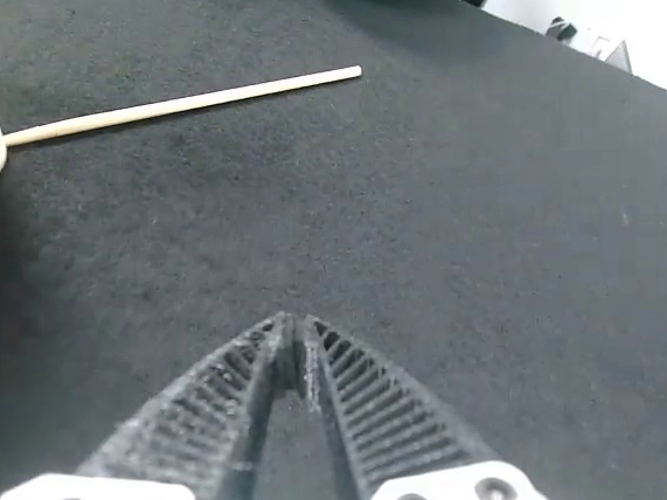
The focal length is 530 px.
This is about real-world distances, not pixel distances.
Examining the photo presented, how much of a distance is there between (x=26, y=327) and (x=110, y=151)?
3.36 inches

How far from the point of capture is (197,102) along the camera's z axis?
0.852ft

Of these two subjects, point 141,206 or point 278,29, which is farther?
point 278,29

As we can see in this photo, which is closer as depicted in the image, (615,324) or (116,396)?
(116,396)

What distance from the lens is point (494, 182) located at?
0.279m

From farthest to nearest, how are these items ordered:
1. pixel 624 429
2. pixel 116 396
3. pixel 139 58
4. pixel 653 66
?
pixel 653 66 > pixel 139 58 > pixel 624 429 > pixel 116 396

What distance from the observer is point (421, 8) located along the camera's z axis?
36.5 cm

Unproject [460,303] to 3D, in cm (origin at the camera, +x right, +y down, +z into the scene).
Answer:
(5.5, 2.3, 23.1)

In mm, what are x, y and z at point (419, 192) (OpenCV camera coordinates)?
(43, -29, 262)

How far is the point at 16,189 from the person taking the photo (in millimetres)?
212

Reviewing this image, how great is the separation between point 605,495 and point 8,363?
0.706 ft

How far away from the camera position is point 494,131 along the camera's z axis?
1.001 feet

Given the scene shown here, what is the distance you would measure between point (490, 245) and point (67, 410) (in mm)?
187

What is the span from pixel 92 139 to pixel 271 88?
9.4 cm

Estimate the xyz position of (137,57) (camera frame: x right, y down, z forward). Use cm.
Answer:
(-10.0, -9.8, 26.9)

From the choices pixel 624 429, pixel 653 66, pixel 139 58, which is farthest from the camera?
pixel 653 66

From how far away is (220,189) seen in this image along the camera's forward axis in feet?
0.767

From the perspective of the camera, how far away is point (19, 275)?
0.636 feet

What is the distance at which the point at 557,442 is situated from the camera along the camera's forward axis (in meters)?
0.206

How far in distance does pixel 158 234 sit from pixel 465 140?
17.3 cm

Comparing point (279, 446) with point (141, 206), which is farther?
point (141, 206)

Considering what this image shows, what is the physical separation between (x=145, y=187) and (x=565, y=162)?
0.228m

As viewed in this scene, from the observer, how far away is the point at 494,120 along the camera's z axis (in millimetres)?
310
